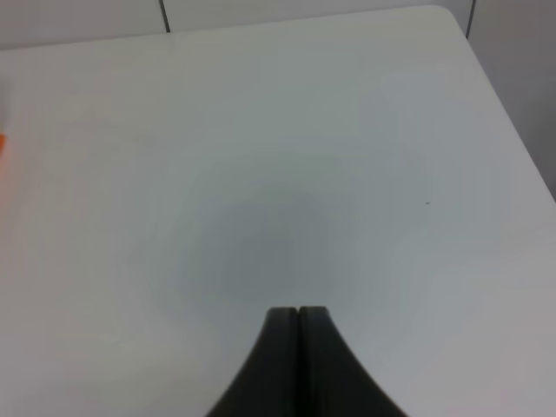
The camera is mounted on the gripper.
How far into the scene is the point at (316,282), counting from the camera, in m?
0.419 m
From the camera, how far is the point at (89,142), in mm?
553 mm
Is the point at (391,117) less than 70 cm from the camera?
yes
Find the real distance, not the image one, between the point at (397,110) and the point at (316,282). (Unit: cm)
23.1 cm
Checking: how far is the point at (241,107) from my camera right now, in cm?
57.5 cm
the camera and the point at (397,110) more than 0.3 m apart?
yes
